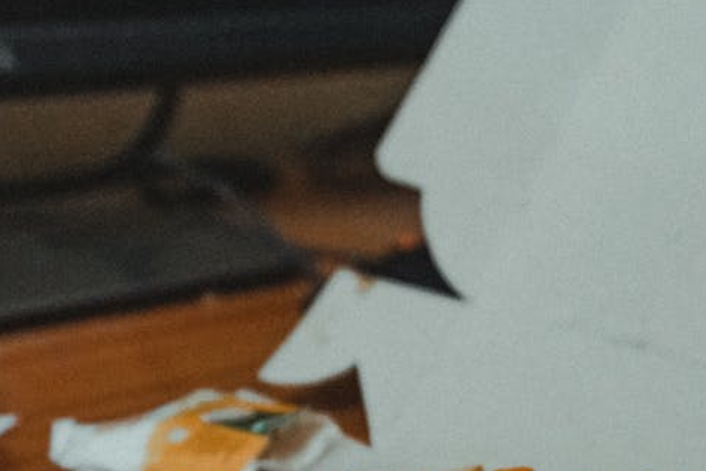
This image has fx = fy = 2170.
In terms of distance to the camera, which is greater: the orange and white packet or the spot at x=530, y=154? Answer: spot at x=530, y=154
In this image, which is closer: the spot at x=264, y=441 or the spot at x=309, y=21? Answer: spot at x=264, y=441
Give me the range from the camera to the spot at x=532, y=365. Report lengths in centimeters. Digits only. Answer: 55.1
